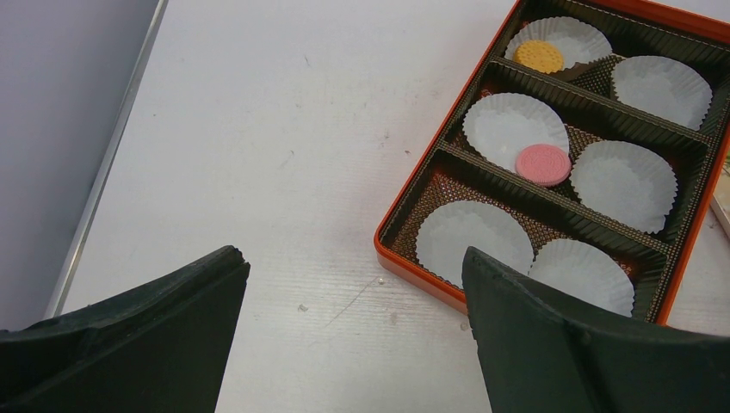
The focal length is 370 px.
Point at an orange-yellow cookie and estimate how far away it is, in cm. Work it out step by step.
Pixel: (538, 55)
Edge pixels: (518, 46), (562, 64)
Size in the image = sqrt((562 - 518)^2 + (64 - 46)^2) = 48 px
Real size: about 4.7 cm
Depth = focal length * real size / size in the image = 370 * 4.7 / 48 = 36.2 cm
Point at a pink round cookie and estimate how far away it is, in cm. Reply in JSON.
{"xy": [543, 161], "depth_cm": 33.0}
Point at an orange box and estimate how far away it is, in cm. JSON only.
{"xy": [647, 27], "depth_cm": 34.3}
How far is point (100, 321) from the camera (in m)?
0.075
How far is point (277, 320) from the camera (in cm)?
32.2
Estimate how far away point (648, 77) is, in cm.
35.7
